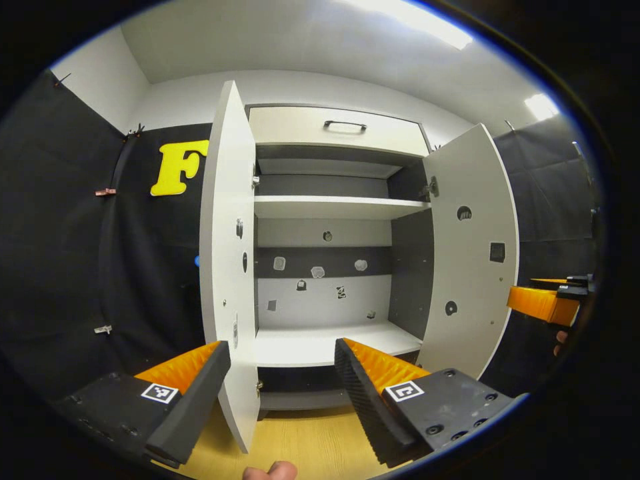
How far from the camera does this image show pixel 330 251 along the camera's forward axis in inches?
29.34

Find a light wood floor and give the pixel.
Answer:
(300, 440)

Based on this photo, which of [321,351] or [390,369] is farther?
[321,351]

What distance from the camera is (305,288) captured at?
2.371 feet

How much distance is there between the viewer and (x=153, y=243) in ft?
2.13

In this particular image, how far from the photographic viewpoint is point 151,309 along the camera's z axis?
624 millimetres

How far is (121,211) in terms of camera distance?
0.60 metres

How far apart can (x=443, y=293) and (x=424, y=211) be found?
25.4 centimetres

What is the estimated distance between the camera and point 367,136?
0.42m

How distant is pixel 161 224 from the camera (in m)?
0.66

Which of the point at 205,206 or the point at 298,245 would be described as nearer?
the point at 205,206

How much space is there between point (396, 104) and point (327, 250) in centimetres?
115.4

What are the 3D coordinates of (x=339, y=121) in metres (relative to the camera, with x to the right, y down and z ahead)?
(0.056, -0.300, 0.414)

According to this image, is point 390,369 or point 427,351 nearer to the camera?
point 390,369

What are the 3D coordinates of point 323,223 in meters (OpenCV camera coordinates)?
(0.012, -0.067, 0.747)

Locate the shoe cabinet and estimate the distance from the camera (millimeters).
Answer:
(334, 200), 482 millimeters

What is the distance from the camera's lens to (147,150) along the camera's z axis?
25.53 inches

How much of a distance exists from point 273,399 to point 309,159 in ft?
2.96

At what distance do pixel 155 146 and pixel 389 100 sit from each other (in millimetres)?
1361
